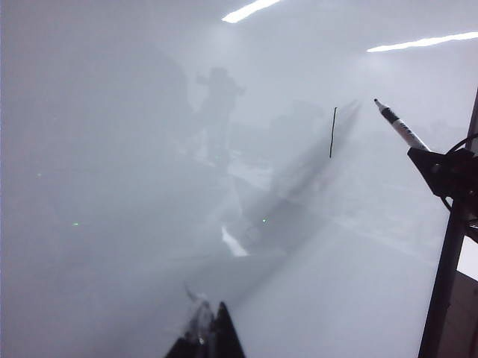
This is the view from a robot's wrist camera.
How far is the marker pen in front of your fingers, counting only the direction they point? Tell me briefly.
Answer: Roughly 34.5 centimetres.
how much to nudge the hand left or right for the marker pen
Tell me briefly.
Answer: Roughly 22.4 centimetres right.
